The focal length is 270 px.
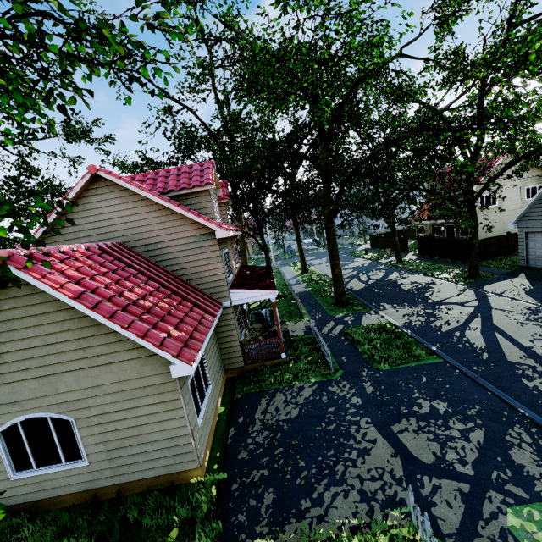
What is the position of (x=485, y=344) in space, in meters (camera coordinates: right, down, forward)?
(8.97, 3.06, 11.32)

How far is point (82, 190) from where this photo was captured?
1062 cm

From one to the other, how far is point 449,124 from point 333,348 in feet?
54.6

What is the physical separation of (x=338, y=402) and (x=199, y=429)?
4.59 metres

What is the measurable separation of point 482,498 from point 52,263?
10881mm

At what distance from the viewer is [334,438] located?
771cm

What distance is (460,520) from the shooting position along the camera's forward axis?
529 cm

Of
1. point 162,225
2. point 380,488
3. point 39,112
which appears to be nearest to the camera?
point 39,112

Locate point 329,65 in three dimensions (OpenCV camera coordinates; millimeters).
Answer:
(2599, -9070, 11969)

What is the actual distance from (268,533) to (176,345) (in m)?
4.32

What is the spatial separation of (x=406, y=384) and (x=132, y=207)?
40.3 ft

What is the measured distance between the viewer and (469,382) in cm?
923

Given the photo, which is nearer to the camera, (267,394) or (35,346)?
(35,346)

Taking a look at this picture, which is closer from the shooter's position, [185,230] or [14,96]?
[14,96]

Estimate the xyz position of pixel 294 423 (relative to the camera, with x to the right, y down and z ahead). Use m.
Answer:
(0.73, 4.79, 8.50)

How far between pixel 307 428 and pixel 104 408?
221 inches

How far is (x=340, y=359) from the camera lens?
39.4ft

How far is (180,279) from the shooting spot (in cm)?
1100

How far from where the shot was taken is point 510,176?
15562 mm

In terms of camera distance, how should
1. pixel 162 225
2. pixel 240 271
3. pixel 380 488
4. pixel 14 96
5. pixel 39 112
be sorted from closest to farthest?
1. pixel 14 96
2. pixel 39 112
3. pixel 380 488
4. pixel 162 225
5. pixel 240 271

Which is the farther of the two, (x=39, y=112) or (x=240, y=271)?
(x=240, y=271)

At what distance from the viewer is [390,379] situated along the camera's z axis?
996cm

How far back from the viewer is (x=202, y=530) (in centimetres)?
611
